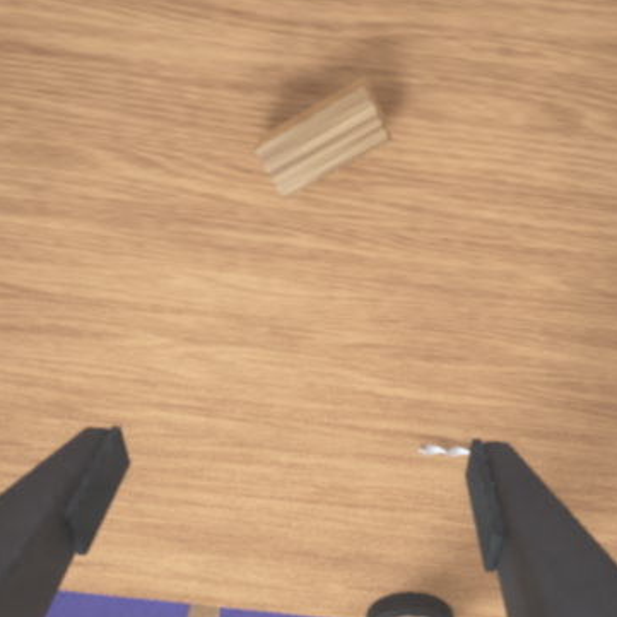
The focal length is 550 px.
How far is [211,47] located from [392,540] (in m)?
0.409

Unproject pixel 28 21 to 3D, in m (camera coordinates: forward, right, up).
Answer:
(0.296, -0.141, 0.144)

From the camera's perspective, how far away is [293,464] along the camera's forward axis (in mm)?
440

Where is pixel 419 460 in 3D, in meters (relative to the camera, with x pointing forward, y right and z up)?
(0.426, 0.088, -0.121)

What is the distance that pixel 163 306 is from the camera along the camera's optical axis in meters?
0.375

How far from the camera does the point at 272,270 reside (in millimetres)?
354

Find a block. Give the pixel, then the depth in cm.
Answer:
(323, 139), 28.1 cm

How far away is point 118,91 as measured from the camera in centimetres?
30.8

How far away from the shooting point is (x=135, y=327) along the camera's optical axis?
38.5 centimetres

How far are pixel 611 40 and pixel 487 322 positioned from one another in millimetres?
168

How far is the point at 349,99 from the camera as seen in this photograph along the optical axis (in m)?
0.271

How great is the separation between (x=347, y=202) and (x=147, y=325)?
0.162 meters

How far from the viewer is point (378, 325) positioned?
367mm

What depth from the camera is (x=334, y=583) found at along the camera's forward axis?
51.8cm
